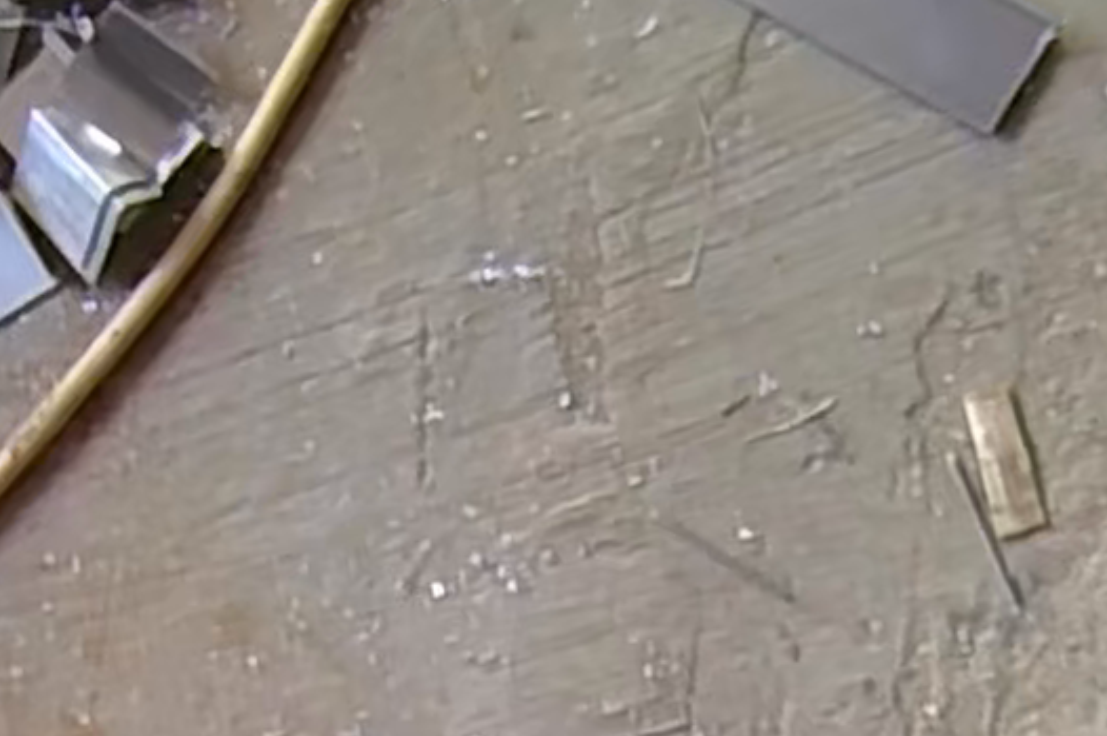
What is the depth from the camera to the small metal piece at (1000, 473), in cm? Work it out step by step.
Opposite edges: (987, 391), (1023, 536)
Real size across the line of sight ≈ 3.3 cm
Size in pixels = √((1023 − 987)² + (536 − 391)²) = 149 px
Focal length ≈ 1620 px
Depth = focal length × real size ÷ size in pixels = 1620 × 3.3 ÷ 149 = 35.9 cm
